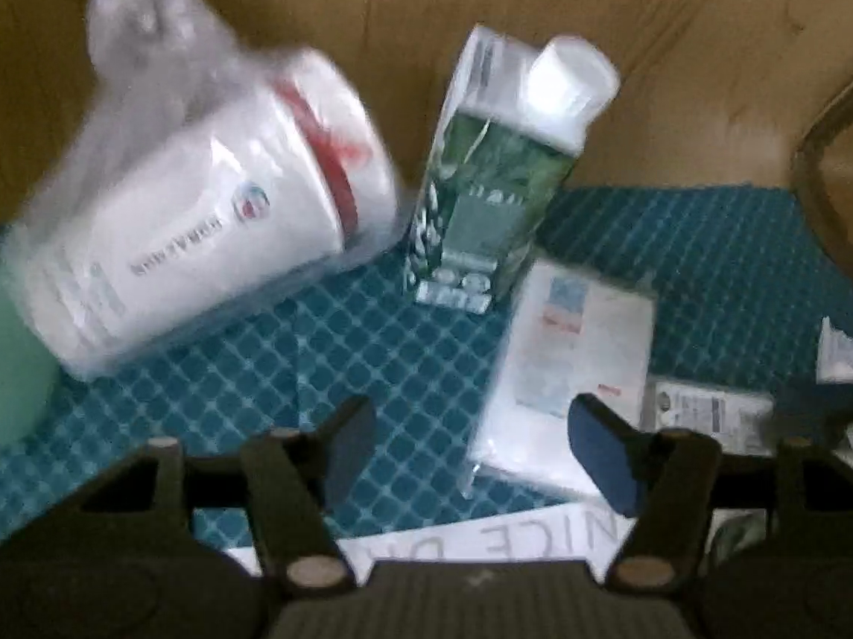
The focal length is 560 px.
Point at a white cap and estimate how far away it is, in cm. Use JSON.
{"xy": [571, 79], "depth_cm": 16.1}
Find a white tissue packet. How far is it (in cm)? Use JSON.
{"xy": [571, 353], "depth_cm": 22.9}
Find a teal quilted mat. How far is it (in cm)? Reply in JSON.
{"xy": [690, 249], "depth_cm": 32.3}
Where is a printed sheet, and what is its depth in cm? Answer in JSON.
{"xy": [466, 543], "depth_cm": 20.8}
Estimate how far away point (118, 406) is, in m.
0.195
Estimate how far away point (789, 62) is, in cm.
29.1
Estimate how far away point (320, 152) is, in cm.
19.2
